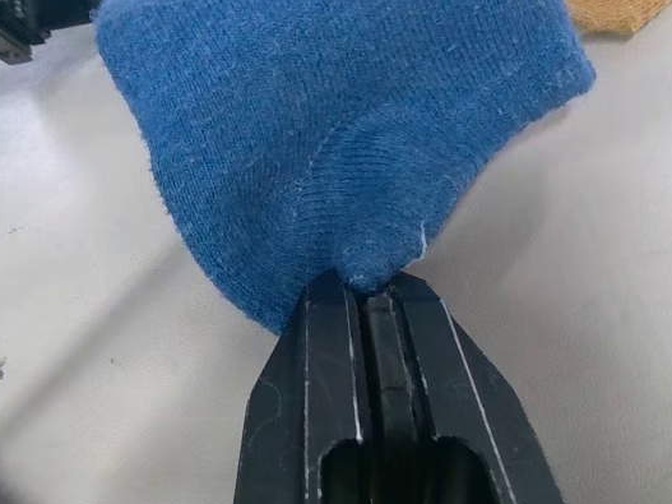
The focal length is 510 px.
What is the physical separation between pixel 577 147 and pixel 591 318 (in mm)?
39

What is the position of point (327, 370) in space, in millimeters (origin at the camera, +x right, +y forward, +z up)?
(-1, 66, -15)

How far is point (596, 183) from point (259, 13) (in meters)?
0.077

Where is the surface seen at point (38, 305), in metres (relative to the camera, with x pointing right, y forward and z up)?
(-0.072, 0.118, -0.013)

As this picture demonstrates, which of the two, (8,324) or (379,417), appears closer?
(379,417)

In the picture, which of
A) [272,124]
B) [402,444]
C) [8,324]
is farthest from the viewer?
[8,324]

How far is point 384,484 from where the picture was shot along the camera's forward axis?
0.062 m

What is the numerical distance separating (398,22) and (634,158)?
6.1 centimetres

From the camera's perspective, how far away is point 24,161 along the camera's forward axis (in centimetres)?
14.5

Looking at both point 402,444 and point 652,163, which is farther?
point 652,163

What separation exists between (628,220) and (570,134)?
23 mm

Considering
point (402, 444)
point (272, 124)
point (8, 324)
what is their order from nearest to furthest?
point (402, 444) → point (272, 124) → point (8, 324)

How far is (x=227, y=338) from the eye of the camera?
105mm

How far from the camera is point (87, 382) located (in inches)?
4.17

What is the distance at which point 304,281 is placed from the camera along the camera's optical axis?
0.093 m

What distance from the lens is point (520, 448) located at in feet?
0.193

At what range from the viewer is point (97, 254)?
0.401 ft

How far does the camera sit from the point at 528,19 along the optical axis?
0.299 feet

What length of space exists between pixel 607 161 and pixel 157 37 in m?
0.095

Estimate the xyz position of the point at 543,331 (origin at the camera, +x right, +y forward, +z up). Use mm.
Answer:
(39, 97, -15)

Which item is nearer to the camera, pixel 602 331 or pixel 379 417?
pixel 379 417

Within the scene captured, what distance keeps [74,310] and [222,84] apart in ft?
0.219

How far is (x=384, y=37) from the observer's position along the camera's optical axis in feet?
0.294
